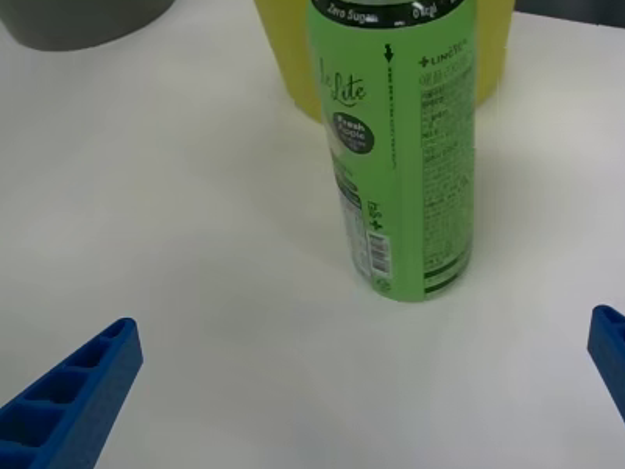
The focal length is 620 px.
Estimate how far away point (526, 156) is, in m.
0.37
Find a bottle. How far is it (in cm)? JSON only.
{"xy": [393, 35], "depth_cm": 19.6}
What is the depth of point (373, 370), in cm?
28.2
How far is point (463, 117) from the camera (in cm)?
23.3
